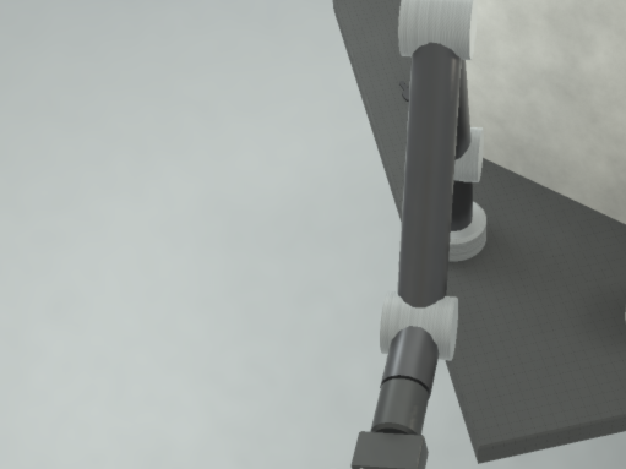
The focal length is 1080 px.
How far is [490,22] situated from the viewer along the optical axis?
113.6cm

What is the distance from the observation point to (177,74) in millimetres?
2519

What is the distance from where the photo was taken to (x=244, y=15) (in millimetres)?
2658

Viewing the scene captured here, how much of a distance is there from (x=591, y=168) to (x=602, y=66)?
139mm

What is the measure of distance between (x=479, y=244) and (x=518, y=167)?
0.14 meters

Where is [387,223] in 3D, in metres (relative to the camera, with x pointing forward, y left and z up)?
(2.109, -0.146, 0.022)

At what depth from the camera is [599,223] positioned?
3.887ft

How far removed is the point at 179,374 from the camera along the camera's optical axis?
190.8 cm

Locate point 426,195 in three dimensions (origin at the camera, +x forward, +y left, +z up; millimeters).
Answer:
(905, -96, 33)

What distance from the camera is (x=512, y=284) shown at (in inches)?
44.76

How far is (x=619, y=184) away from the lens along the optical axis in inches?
45.21

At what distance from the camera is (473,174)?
1.08 m

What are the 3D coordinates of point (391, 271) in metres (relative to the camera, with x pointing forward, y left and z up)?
(2.021, -0.147, -0.069)

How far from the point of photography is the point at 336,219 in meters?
2.13
